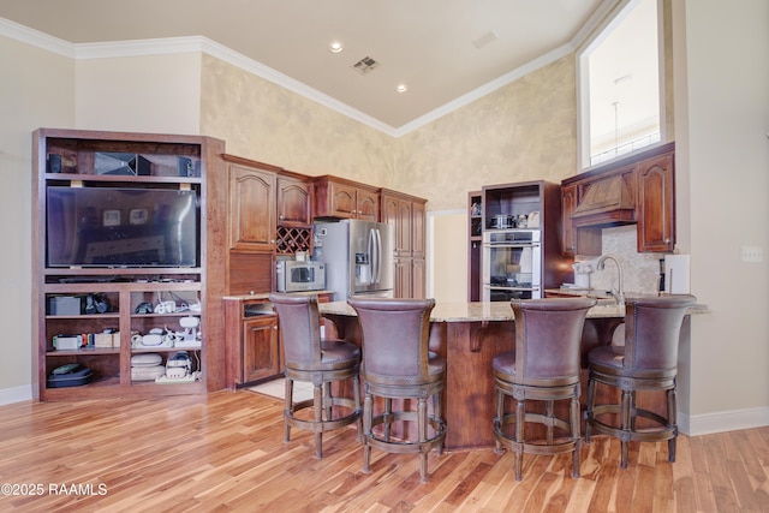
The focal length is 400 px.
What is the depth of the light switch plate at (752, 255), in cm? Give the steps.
Opposite edges: (740, 254), (763, 254)
Actual span ≈ 17.5 cm
Span in pixels = 763 - 740 = 23 px
Distance from the camera = focal length × actual span / span in pixels = 400 × 17.5 / 23 = 304.3 cm
